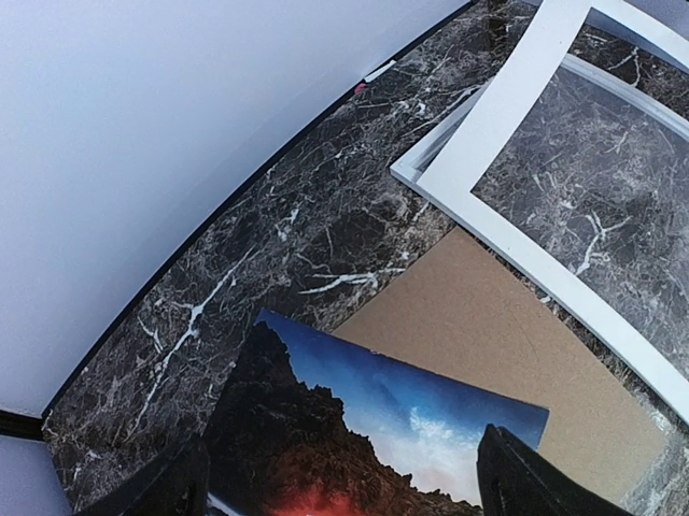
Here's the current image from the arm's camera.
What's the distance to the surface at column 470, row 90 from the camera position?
43.6 cm

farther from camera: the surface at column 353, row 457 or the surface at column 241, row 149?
the surface at column 241, row 149

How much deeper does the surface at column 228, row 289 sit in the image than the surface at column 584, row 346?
13.8 cm

